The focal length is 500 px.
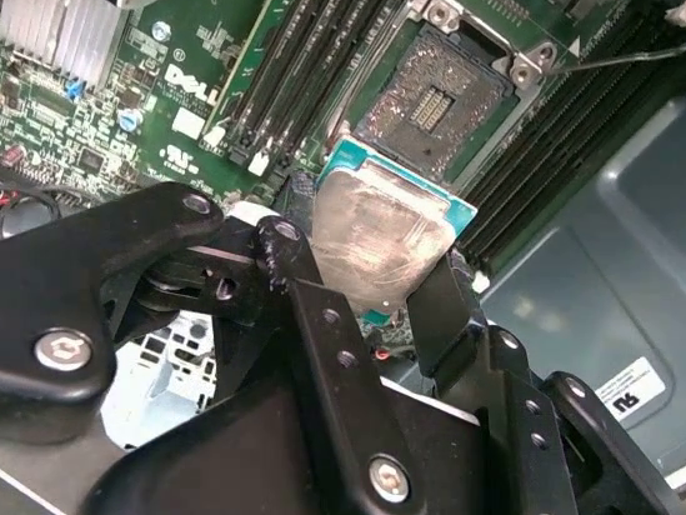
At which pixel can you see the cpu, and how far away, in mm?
(380, 225), 141 mm

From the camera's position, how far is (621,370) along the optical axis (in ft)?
0.623

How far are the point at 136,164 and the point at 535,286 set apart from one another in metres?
0.214

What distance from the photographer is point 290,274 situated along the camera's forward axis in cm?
9.8

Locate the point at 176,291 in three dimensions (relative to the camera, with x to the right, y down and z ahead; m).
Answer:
(-0.034, 0.007, 0.101)

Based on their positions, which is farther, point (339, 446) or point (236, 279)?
point (236, 279)

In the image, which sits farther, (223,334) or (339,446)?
(223,334)

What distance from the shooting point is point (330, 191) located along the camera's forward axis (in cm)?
13.5

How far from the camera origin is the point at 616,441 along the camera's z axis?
0.100 metres

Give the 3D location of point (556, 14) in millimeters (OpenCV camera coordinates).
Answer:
(91, -103, 212)

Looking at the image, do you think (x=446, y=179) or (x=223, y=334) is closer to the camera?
(x=223, y=334)

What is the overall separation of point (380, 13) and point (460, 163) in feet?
0.265

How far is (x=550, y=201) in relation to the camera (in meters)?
0.260

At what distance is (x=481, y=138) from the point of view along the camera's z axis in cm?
24.3

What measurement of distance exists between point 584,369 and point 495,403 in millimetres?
133

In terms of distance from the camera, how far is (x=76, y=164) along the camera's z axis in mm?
253

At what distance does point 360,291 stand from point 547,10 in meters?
0.152

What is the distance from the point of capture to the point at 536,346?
23.6cm
